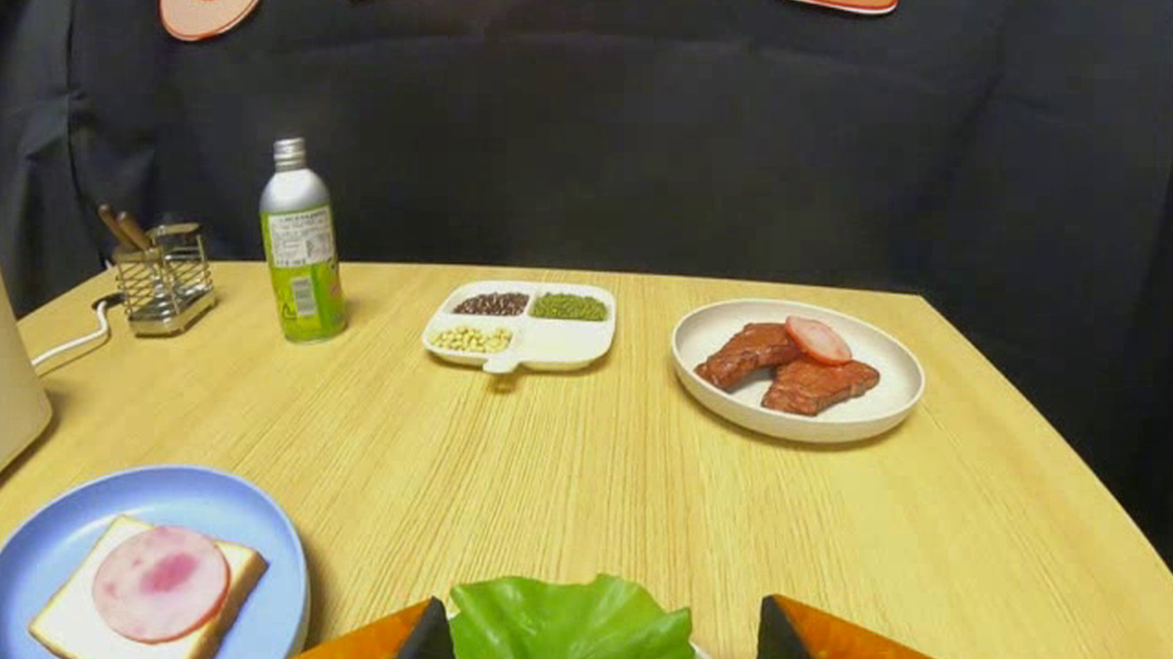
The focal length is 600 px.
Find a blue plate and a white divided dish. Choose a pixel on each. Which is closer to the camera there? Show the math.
Blue plate: at (191, 496), depth ≈ 26.8 cm
White divided dish: at (558, 346), depth ≈ 48.0 cm
Depths: 26.8 < 48.0
Answer: blue plate
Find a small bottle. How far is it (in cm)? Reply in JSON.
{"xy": [296, 202], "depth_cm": 43.5}
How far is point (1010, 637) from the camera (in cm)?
22.5
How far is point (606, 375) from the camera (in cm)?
47.1
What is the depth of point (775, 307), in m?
0.55
